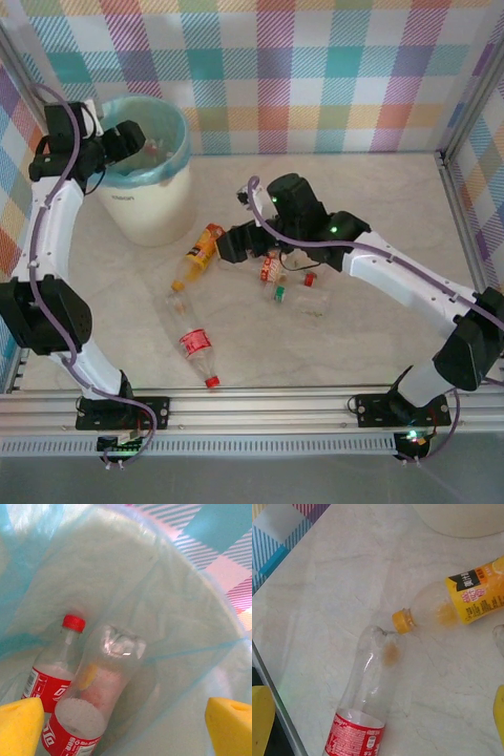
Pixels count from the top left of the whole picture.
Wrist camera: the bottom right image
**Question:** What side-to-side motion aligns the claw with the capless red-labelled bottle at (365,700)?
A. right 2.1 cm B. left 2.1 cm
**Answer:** B

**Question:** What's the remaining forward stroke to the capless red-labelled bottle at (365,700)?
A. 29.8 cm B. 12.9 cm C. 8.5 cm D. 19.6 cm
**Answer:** D

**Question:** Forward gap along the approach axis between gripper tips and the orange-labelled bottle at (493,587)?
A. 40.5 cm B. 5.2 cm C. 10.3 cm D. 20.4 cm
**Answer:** D

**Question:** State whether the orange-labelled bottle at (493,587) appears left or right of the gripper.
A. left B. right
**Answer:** B

